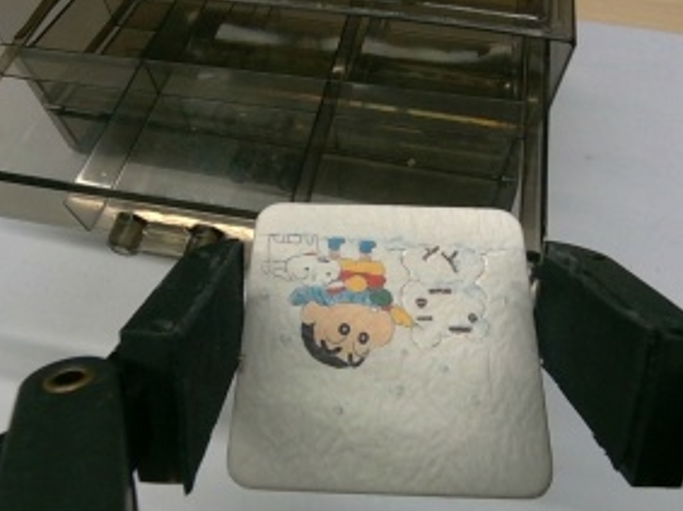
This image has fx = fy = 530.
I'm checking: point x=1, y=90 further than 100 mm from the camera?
Yes
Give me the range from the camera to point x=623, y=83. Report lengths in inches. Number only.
12
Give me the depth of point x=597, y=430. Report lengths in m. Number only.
0.08
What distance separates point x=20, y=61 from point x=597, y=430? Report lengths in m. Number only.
0.24
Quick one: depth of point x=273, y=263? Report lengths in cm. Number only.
10
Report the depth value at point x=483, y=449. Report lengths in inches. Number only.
3
